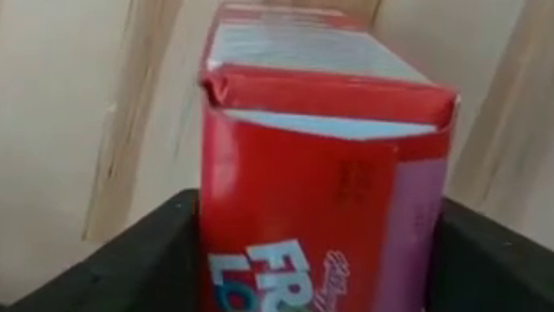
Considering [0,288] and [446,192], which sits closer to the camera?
[446,192]

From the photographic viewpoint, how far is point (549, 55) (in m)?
0.204

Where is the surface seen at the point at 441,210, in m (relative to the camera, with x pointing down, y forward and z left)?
(0.009, 0.096, -0.027)

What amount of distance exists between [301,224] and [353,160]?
0.012 metres

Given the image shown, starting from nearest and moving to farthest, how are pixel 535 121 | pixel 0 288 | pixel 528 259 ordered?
pixel 528 259
pixel 535 121
pixel 0 288

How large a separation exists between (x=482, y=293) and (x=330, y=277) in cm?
2.1

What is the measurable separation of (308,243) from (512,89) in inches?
6.00

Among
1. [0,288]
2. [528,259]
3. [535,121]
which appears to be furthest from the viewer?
[0,288]

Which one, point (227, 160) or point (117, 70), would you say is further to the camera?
point (117, 70)

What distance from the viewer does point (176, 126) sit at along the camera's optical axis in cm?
22.4

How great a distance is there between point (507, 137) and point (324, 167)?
0.514 ft

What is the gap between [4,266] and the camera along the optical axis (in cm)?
25.4

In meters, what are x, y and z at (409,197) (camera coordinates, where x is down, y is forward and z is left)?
(0.006, 0.085, -0.019)

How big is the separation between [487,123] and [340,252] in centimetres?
14.9

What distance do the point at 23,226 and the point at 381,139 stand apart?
0.209 metres

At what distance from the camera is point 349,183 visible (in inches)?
3.26

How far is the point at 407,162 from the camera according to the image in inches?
3.25

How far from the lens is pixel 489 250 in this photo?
80 mm

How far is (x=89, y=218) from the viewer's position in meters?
0.242

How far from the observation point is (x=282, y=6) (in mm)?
203

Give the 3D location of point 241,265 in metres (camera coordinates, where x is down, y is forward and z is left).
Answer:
(0.016, 0.088, 0.005)

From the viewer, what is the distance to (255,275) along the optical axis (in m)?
0.089

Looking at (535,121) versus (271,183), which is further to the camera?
(535,121)
